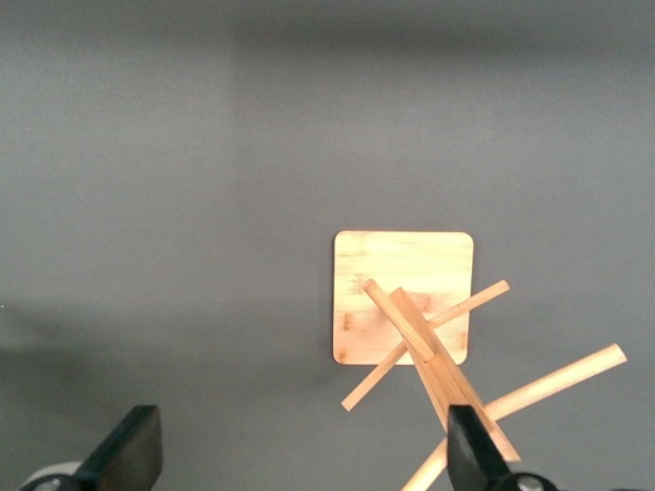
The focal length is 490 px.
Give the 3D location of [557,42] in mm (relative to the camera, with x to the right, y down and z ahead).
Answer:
(261, -231, 552)

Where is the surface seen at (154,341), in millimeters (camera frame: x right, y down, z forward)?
(-211, 117, 593)

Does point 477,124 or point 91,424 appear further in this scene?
point 91,424

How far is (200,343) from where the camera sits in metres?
0.594

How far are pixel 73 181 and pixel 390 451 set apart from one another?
50.7cm

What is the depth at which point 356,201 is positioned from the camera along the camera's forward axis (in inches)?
22.56

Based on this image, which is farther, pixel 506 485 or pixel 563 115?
pixel 563 115

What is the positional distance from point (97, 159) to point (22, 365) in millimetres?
273

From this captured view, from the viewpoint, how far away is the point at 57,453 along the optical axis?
610 mm

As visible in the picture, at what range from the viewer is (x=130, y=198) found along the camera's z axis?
22.45 inches

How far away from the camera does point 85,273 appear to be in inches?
22.88

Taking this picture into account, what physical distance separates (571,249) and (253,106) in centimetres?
41.2

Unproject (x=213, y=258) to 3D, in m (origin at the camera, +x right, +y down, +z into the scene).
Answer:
(-0.135, 0.015, 0.581)

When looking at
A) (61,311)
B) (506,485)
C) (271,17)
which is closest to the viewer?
(506,485)

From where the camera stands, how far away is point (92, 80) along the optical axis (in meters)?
0.552

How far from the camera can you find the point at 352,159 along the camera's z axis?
0.567 m

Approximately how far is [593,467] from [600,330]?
0.184m

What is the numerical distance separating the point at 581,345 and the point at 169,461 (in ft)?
1.759

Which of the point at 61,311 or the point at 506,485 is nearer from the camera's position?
the point at 506,485

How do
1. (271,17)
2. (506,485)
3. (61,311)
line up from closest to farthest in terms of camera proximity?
(506,485)
(271,17)
(61,311)

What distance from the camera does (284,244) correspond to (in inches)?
22.79

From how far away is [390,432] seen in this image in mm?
613

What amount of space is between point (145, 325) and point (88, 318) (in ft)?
0.227
